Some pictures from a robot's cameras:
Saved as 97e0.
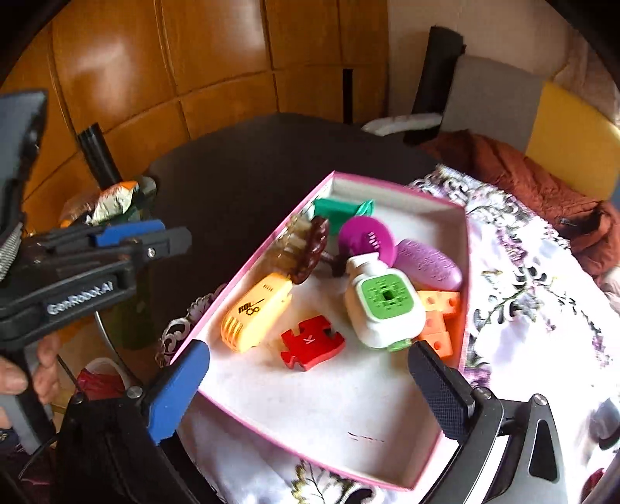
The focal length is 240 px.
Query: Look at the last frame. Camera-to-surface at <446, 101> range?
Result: Estimated at 66.7 cm.
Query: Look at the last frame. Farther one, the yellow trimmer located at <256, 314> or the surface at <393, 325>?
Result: The yellow trimmer located at <256, 314>, it's more distant.
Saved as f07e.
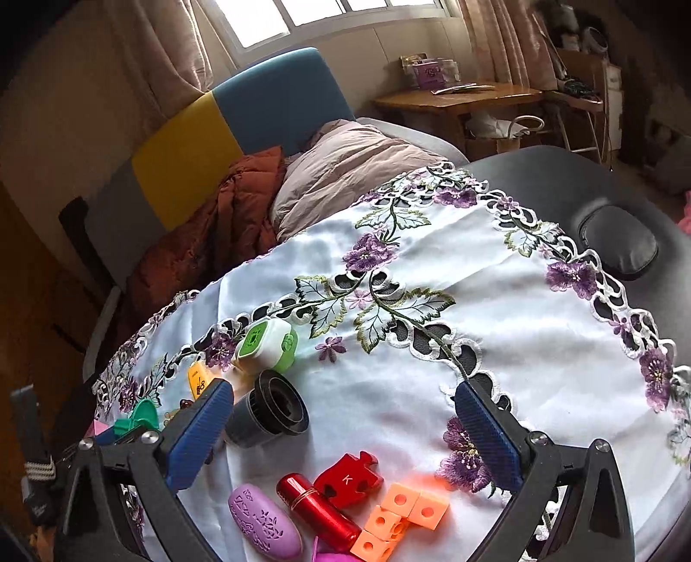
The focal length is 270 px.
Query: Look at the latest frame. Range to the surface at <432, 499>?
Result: Approximately 12.2 cm.
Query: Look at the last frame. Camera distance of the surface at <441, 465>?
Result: Approximately 14.9 cm.
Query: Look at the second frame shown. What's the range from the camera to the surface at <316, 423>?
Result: Close to 20.5 cm.
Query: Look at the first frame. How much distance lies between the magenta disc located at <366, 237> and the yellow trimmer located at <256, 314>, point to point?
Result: Estimated: 11.3 cm.
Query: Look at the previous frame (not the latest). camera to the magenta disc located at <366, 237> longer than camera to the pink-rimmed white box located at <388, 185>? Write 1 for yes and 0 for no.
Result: 0
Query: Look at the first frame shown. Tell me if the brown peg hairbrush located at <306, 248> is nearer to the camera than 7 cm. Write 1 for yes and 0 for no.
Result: 0
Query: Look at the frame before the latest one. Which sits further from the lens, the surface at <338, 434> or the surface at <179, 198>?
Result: That would be the surface at <179, 198>.
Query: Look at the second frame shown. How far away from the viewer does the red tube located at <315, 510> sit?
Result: It's about 13.7 cm away.
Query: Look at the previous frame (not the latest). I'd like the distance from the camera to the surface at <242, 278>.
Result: 20.4 cm from the camera.
